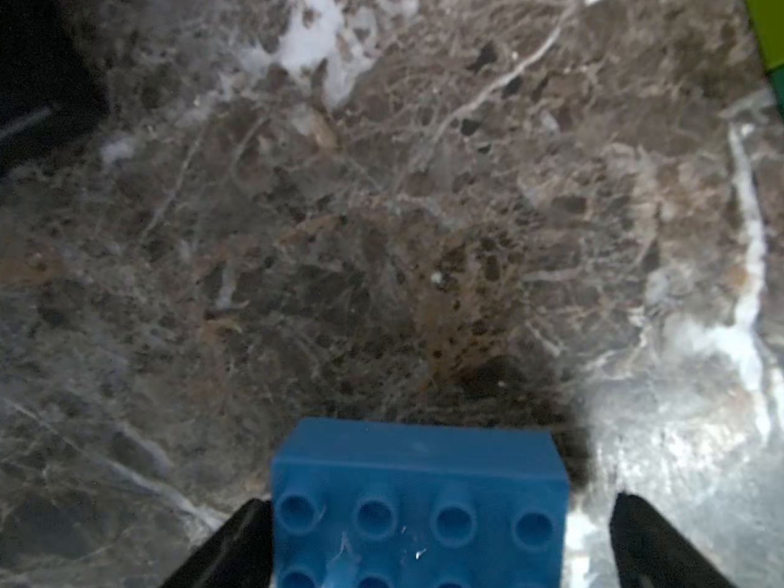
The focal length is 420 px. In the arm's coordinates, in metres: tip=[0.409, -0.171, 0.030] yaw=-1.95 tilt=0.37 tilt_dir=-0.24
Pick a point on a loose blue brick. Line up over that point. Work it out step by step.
Loose blue brick: pixel (419, 523)
Where the gripper would land: (438, 513)
Error right in the image ≈ -0.003 m
Error up in the image ≈ 0.005 m (measured parallel to the ground, though from here the point appears below the landing spot)
Image right, in the arm's axes = (cos(yaw), sin(yaw)) = (cos(-1.95), sin(-1.95)) = (-0.370, -0.929)
Image up, in the arm's axes = (-sin(yaw), cos(yaw)) = (0.929, -0.370)
Move = error right × image right + error up × image up = -0.003 × (-0.370, -0.929) + 0.005 × (0.929, -0.370) = (0.006, 0.001) m
Goal = tip + move = (0.409, -0.171) + (0.006, 0.001) = (0.415, -0.170) m
Length of the move = √(0.006² + 0.001²) = 0.006 m
Lined up before moving (within 0.02 m)? 0.006 < 0.02, so yes
